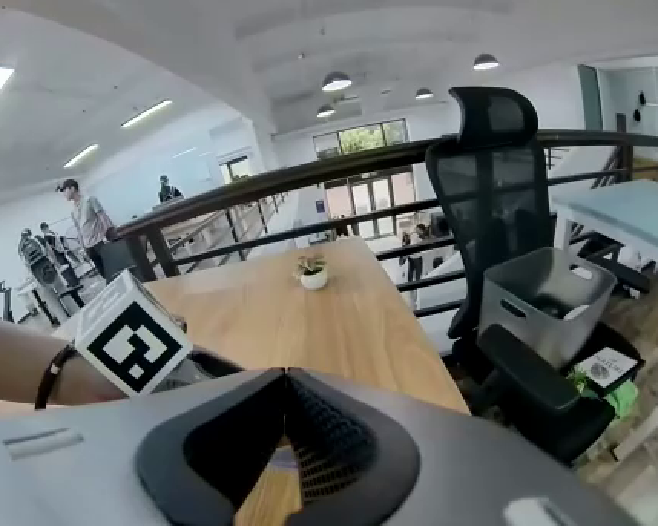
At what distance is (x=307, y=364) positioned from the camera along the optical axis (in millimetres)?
341

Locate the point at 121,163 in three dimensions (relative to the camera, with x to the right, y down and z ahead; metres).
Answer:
(-5.543, -2.798, 4.510)

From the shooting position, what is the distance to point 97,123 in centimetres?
344.4

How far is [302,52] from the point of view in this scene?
13.420ft

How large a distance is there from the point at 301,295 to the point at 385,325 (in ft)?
0.699

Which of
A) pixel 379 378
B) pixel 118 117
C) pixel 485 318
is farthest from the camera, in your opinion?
pixel 118 117

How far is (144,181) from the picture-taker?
481.9 cm

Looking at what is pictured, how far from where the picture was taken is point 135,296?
13.8 centimetres

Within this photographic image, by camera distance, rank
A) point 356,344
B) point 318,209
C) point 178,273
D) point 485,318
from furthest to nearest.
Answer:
point 318,209 → point 178,273 → point 485,318 → point 356,344

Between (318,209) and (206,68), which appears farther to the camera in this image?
(318,209)

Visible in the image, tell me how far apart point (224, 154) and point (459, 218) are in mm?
5886

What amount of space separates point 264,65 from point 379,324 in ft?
20.161

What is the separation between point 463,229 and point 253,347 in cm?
58.5

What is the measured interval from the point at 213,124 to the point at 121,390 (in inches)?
238.89

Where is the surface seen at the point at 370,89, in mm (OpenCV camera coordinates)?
(1367, -5027, 5919)

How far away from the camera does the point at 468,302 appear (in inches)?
24.84

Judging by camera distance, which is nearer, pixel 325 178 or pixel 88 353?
pixel 88 353

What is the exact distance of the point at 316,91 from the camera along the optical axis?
5984mm

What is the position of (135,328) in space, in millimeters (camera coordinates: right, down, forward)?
(-146, 52, 136)

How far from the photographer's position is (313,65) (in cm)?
476.4

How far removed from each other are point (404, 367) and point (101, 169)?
8153mm

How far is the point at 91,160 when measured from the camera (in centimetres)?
413.7
